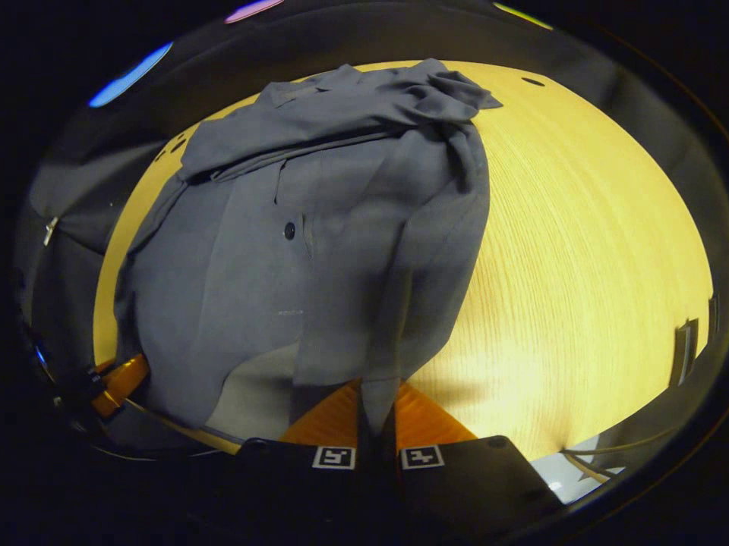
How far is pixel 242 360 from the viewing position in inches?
5.69

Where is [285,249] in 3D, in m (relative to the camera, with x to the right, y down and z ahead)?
(-0.059, -0.020, 0.174)

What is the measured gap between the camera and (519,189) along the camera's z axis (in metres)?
0.157

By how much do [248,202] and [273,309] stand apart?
12.5cm

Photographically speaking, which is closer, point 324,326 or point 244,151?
point 324,326

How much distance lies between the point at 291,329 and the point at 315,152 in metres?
0.192

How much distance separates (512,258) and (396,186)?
100mm

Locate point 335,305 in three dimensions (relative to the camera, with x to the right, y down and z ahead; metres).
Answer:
(-0.018, 0.022, 0.147)

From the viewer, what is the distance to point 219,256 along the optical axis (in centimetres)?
18.9

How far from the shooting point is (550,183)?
0.501ft

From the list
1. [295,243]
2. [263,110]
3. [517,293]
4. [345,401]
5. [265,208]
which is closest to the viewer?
[345,401]

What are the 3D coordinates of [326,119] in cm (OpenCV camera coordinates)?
(-3.6, -16.0, 17.9)

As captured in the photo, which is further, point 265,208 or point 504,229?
point 265,208

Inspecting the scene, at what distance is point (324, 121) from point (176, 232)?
0.218 m

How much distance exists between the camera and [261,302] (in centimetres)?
16.0

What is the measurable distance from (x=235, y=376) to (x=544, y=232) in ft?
0.830

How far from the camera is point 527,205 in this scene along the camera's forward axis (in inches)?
5.94

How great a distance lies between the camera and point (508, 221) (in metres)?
0.150

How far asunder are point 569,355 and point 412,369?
4.17 inches

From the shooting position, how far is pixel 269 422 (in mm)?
125

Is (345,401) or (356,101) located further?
(356,101)

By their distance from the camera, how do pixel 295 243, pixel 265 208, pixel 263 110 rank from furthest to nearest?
1. pixel 263 110
2. pixel 265 208
3. pixel 295 243

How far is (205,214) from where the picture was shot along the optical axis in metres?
0.220
